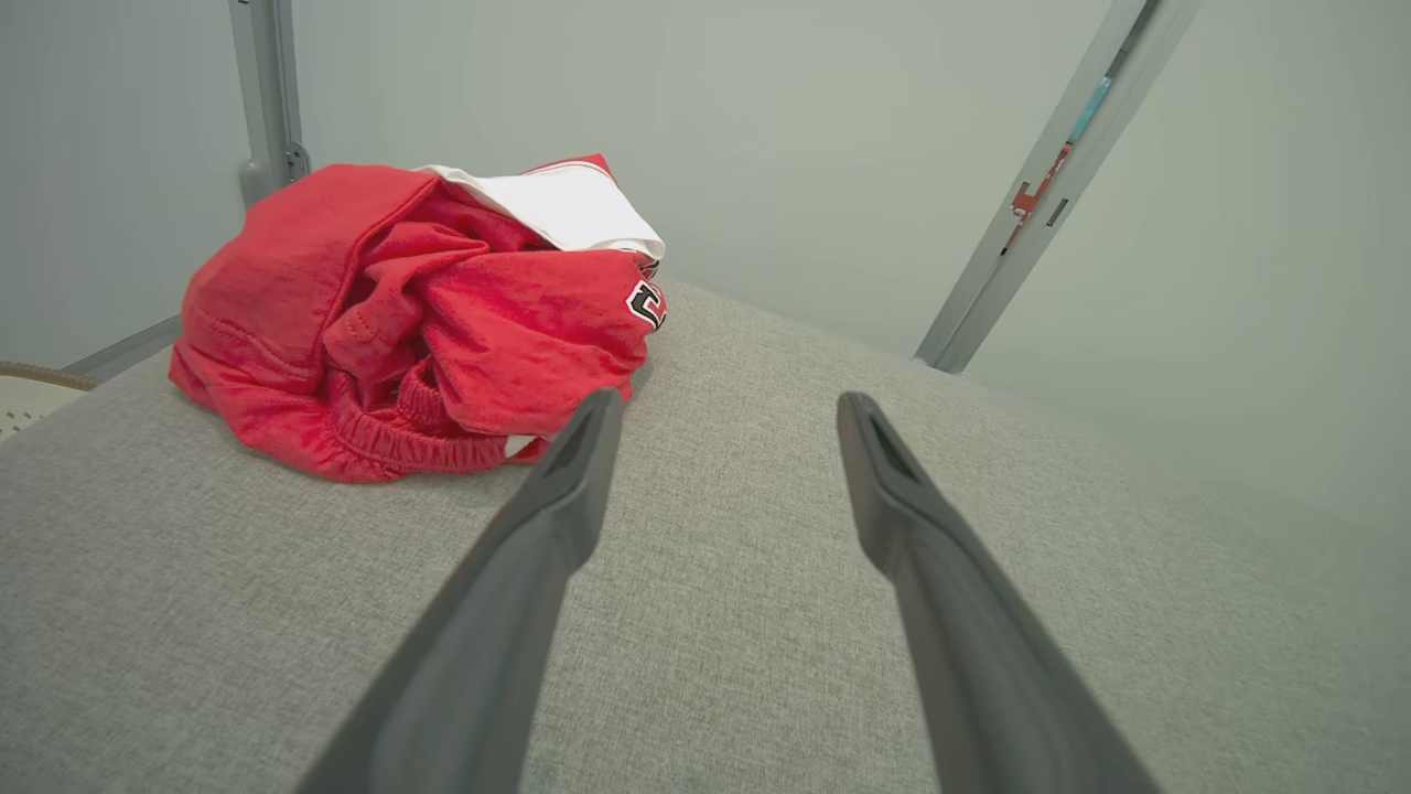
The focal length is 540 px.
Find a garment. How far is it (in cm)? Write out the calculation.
Location: (404, 338)
Edge pixels: (380, 480), (455, 184)
Span in pixels = sqrt((455 - 380)^2 + (480 - 184)^2) = 305 px
Real span ≈ 13.1 cm
Depth = focal length * real span / span in pixels = 540 * 13.1 / 305 = 23.2 cm
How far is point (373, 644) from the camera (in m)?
0.175
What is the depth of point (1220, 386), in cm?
70.6
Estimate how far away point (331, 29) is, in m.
0.674
